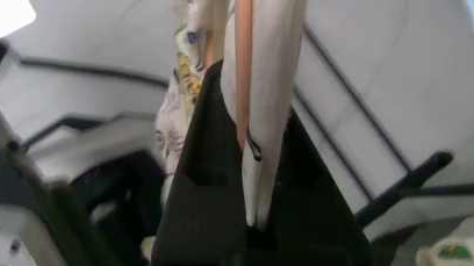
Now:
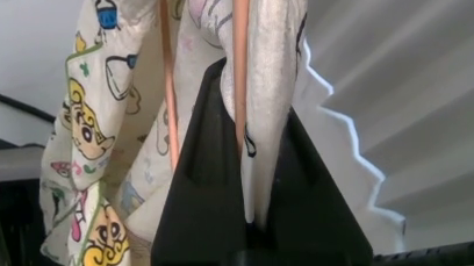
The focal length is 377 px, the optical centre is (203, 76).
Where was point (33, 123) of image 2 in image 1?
[120, 88]
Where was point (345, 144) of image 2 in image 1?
[464, 17]
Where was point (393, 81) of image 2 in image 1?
out of view
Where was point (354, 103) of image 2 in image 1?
out of view
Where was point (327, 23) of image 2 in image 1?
out of view
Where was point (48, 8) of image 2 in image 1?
out of view
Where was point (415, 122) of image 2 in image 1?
out of view
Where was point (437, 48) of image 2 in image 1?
out of view
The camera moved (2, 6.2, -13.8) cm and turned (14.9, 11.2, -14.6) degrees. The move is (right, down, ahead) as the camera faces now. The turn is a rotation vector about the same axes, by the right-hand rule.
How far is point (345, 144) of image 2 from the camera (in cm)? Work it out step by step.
Match in image 1: (464, 17)
Lens distortion: small
Corrected for the turn = (464, 17) rotated by (-14.9, -11.2, 14.6) degrees = (364, 169)
Shift in y = 169 - 144 = 25 px
Pixels from centre = 169 - 76 = 93 px
Depth = (focal length · move down - pixels from centre · move ahead) / shift = (377 · 6.2 - 93 · (-13.8)) / 25 = (2337.4 - (-1283.4)) / 25 = 3620.8 / 25 = 144.8 cm
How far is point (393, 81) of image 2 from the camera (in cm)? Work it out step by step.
Match in image 1: out of view, so can't triangulate
Estimated depth ≈ 128.6 cm
